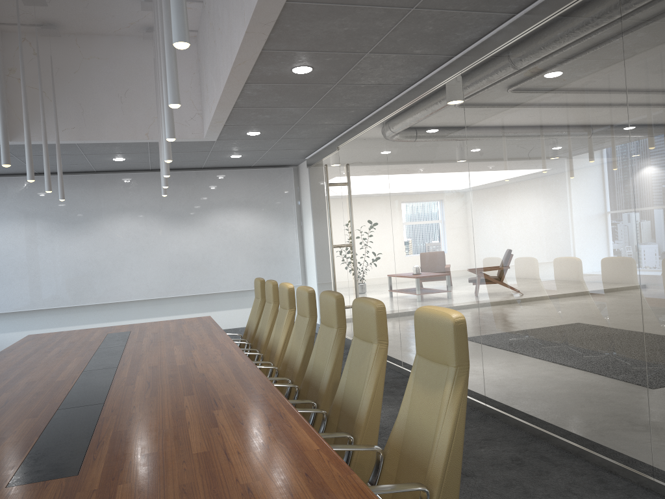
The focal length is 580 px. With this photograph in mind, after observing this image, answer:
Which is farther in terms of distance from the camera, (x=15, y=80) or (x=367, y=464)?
(x=15, y=80)

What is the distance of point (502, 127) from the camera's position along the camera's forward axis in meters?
5.04

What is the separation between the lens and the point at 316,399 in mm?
4104

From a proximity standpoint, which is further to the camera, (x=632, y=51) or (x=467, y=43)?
(x=467, y=43)

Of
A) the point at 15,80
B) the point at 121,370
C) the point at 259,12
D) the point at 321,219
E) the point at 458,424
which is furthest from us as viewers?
the point at 321,219

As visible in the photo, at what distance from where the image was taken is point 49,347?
6.07 m

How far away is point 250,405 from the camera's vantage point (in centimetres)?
320

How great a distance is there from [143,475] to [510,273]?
12.1 ft

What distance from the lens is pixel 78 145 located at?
849 cm

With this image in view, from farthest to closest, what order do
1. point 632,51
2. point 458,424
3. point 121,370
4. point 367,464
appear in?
point 121,370 > point 632,51 > point 367,464 > point 458,424

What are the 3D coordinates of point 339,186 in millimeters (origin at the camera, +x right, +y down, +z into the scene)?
(123, -1047, 9520)

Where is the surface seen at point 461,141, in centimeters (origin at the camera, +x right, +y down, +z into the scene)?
(128, -107, 572)

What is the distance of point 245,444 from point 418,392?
2.96 ft

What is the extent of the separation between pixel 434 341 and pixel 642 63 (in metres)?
2.29

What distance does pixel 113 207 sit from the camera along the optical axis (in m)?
11.1

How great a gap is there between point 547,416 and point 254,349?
3.07 metres

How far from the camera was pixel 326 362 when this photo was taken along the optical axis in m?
4.14

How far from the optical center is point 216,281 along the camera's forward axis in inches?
456

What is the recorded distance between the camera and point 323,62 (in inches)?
217

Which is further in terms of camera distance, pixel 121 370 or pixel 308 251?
pixel 308 251

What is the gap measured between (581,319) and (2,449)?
377 cm

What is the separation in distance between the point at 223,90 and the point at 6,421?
158 inches

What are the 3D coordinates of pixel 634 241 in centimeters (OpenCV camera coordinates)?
(196, -5, 374)
